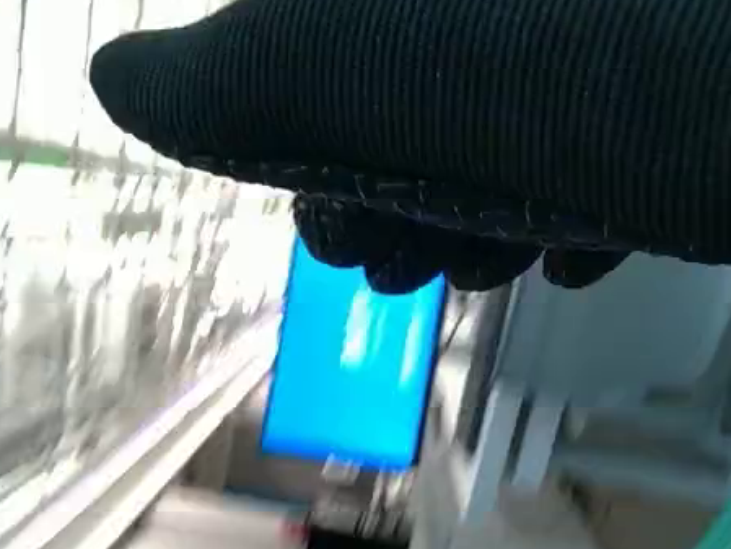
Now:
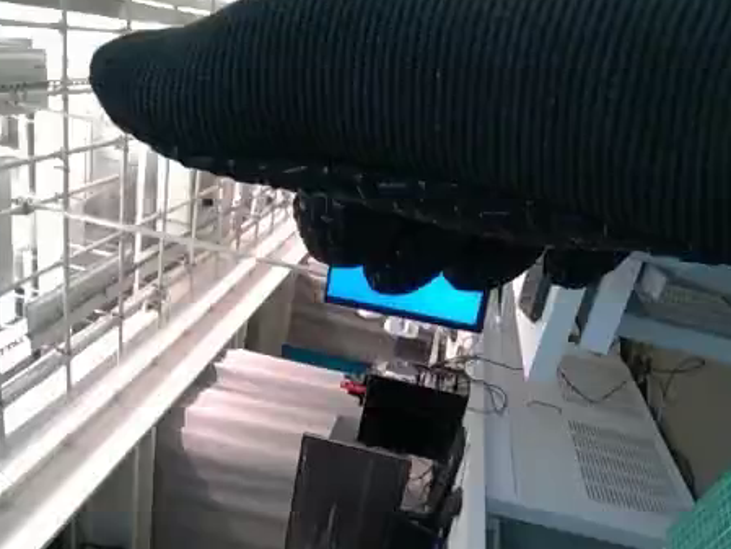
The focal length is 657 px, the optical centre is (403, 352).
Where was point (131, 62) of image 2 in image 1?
on the gripper
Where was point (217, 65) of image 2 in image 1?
on the gripper
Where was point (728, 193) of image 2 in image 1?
on the gripper
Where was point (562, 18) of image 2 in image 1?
on the gripper
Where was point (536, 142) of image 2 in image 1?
on the gripper
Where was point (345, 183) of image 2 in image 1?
on the gripper
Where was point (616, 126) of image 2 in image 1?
on the gripper
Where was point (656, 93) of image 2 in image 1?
on the gripper
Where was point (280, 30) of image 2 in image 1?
on the gripper
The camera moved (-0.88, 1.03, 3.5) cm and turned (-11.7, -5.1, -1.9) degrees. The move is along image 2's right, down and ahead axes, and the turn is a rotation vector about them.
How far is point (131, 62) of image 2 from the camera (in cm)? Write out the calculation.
Match in image 1: it moves with the camera, so can't triangulate
Estimated depth ≈ 7.8 cm
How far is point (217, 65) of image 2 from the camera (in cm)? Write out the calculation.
Match in image 1: it moves with the camera, so can't triangulate
Estimated depth ≈ 7.3 cm
